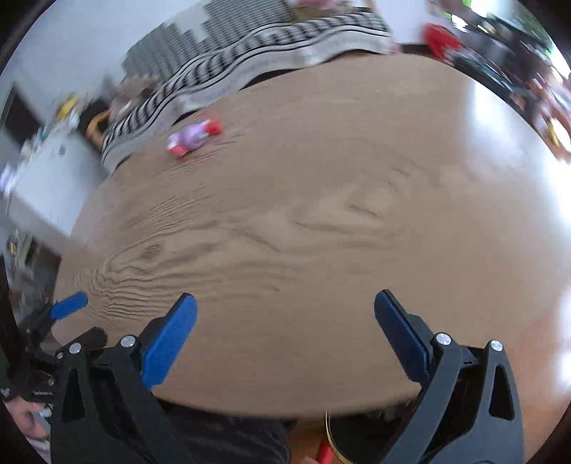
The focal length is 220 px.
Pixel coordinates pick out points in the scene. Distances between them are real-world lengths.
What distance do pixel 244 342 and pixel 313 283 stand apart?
2.79 inches

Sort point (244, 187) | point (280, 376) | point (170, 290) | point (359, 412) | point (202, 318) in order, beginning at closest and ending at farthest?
1. point (359, 412)
2. point (280, 376)
3. point (202, 318)
4. point (170, 290)
5. point (244, 187)

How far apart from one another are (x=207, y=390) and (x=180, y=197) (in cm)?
23.8

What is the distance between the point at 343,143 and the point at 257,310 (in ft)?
0.624

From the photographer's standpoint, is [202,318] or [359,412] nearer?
[359,412]

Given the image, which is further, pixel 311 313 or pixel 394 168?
pixel 394 168

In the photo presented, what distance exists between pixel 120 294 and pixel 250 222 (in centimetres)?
21.5

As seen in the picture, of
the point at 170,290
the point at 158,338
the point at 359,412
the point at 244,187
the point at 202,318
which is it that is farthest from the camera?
the point at 244,187

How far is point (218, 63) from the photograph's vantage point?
72.4cm

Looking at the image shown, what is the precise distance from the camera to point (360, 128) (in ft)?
0.744

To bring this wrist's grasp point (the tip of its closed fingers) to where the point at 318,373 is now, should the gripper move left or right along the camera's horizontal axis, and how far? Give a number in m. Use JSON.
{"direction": "right", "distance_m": 0.020}

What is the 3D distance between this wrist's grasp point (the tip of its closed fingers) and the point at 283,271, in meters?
0.044

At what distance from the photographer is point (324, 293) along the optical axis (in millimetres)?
153

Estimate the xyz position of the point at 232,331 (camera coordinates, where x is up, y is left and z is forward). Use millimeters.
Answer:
(-78, 43, 160)

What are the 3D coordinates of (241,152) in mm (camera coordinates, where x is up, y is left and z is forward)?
(108, 60, 274)

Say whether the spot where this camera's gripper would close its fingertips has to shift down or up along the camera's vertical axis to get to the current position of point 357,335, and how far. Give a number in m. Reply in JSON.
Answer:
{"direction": "down", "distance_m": 0.032}

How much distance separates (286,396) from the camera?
0.123 meters

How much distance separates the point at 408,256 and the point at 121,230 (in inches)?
16.24

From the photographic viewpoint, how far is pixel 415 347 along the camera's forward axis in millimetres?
64

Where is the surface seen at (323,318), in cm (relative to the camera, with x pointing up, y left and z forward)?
(-5.9, -2.6, 14.5)

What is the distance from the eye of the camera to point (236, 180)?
0.815 ft

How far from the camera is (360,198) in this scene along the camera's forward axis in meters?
0.182

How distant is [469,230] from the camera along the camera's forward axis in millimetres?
133

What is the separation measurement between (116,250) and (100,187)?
43.2cm

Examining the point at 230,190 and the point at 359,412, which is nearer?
the point at 359,412

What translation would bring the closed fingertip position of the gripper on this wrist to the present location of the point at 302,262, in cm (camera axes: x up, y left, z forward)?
(1.5, -1.1, 4.2)

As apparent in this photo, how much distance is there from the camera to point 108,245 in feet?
0.985
